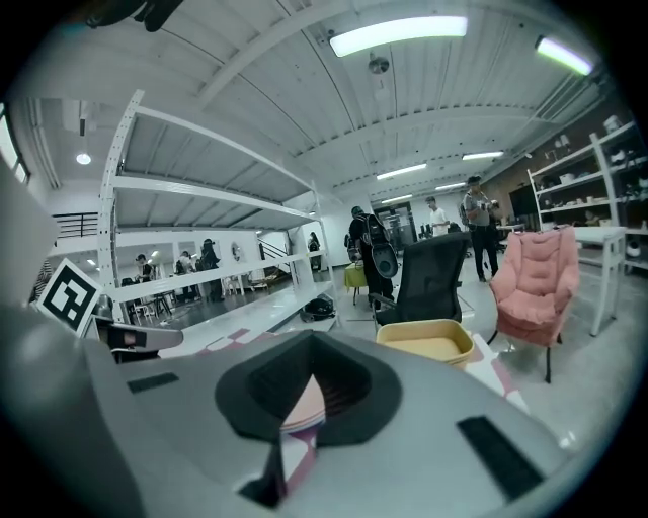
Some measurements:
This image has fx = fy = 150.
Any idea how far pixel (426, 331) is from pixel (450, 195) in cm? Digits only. 625
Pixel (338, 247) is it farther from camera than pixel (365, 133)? yep
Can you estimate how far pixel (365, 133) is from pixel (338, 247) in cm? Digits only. 383
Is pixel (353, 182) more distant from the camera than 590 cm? nope
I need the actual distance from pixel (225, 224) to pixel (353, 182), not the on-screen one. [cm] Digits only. 396
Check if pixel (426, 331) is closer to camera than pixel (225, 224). yep
